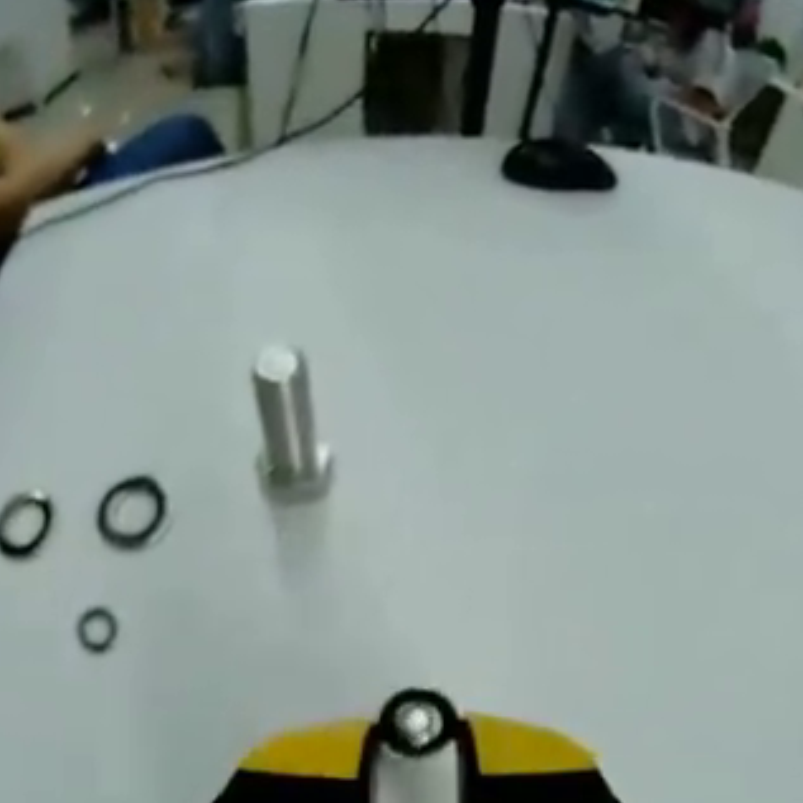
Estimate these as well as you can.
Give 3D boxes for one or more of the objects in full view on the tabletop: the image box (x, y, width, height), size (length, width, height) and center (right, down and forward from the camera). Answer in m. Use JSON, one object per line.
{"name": "silver metal bolt", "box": [253, 345, 79, 157], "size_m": [0.027, 0.016, 0.067], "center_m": [-0.042, 0.011, 0.199]}

